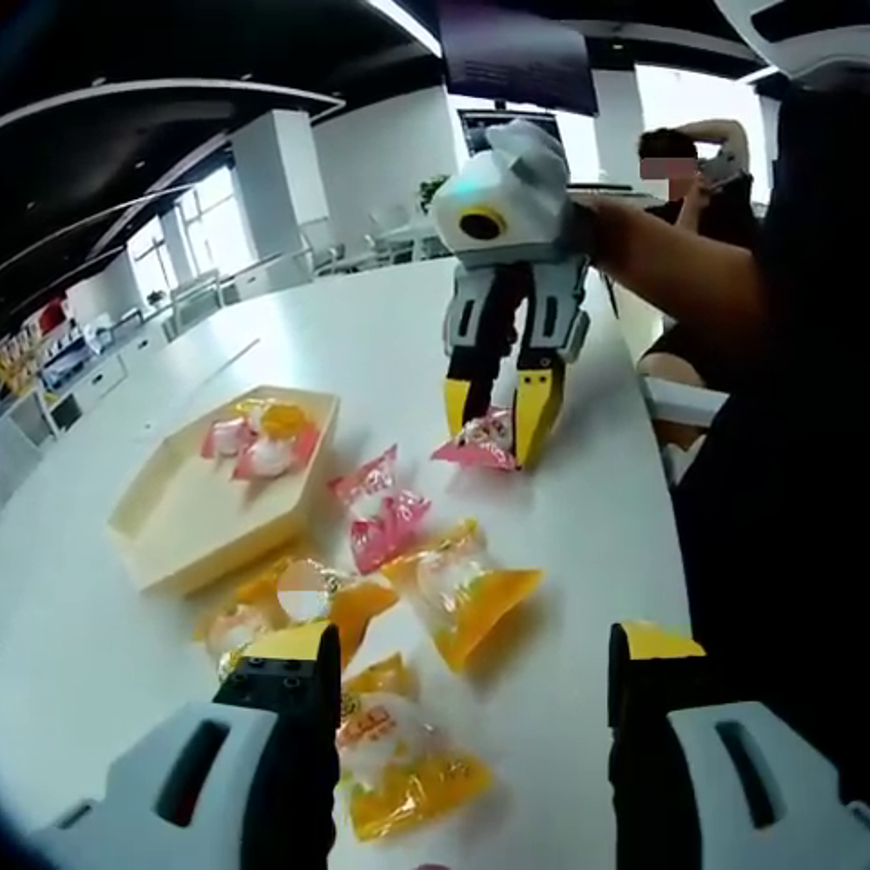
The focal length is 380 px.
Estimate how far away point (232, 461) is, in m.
0.269
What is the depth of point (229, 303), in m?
2.267
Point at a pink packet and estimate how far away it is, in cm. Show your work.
Pixel: (484, 444)
Edges: (442, 446), (512, 438)
Size in pixels = sqrt((512 - 442)**2 + (446 - 438)**2) = 70 px
Real size ~ 4.0 cm
Depth = focal length * real size / size in pixels = 380 * 4.0 / 70 = 21.7 cm
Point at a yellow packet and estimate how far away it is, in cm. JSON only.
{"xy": [452, 584], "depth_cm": 14.5}
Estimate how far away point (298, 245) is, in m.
3.305
